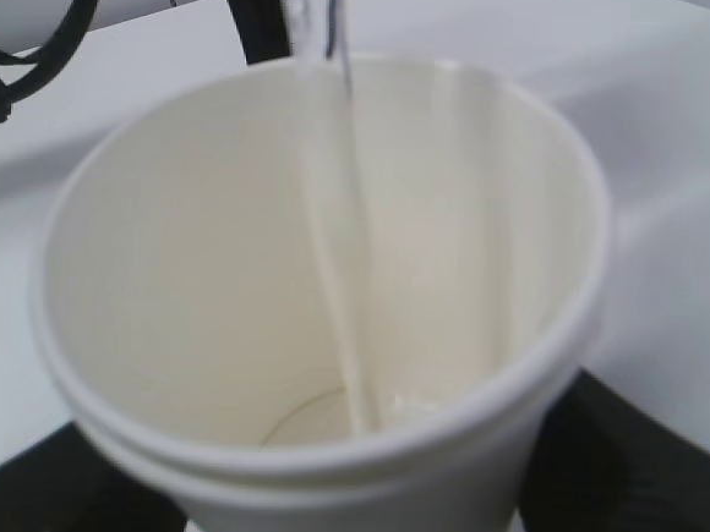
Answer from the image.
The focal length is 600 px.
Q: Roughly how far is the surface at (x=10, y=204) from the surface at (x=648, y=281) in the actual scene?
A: The Euclidean distance from the surface at (x=10, y=204) to the surface at (x=648, y=281) measures 34.6 cm.
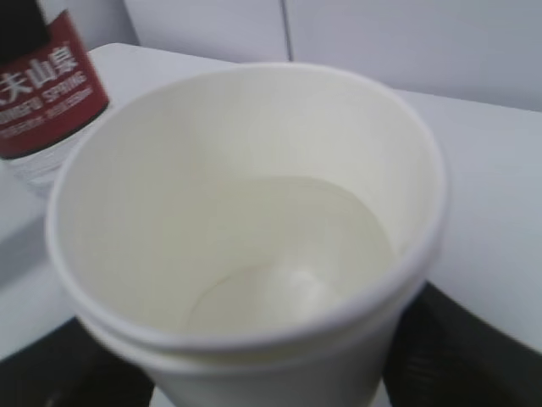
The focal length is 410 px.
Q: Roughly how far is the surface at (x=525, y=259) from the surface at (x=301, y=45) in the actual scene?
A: The Euclidean distance from the surface at (x=525, y=259) to the surface at (x=301, y=45) measures 27.7 cm.
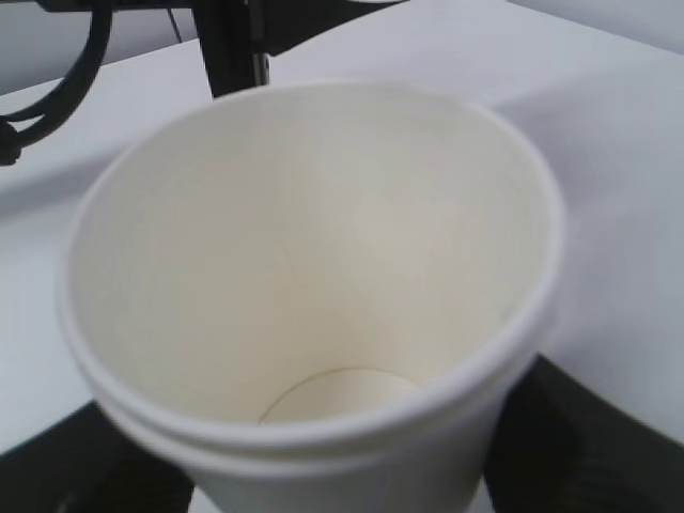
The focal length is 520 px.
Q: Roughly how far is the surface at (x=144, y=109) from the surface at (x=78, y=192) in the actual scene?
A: The Euclidean distance from the surface at (x=144, y=109) to the surface at (x=78, y=192) measures 14.6 cm.
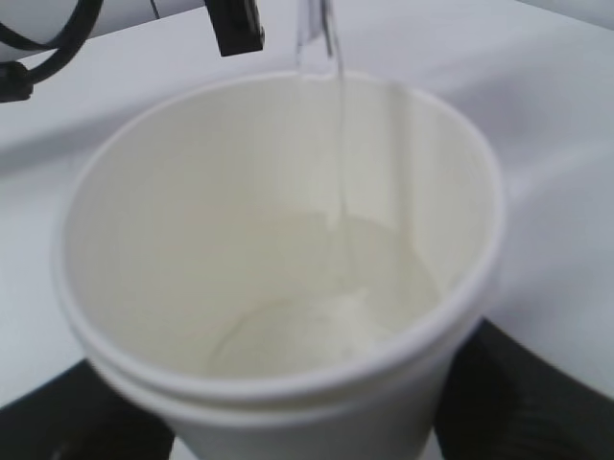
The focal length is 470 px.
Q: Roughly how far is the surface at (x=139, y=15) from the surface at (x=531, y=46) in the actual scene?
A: The Euclidean distance from the surface at (x=139, y=15) to the surface at (x=531, y=46) measures 54.1 cm.
